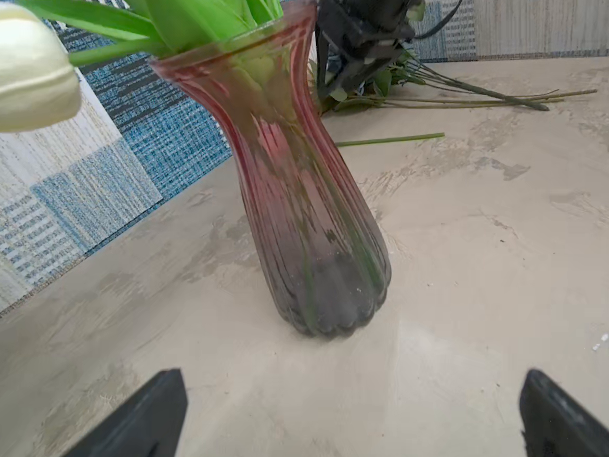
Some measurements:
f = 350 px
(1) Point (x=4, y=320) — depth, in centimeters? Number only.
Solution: 49.0
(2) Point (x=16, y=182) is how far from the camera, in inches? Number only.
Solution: 20.0
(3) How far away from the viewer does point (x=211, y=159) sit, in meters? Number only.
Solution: 0.670
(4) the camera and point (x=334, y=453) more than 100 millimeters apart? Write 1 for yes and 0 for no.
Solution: 1
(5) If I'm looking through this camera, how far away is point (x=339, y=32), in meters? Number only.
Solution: 0.340
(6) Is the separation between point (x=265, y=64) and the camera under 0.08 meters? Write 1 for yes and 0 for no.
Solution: 0
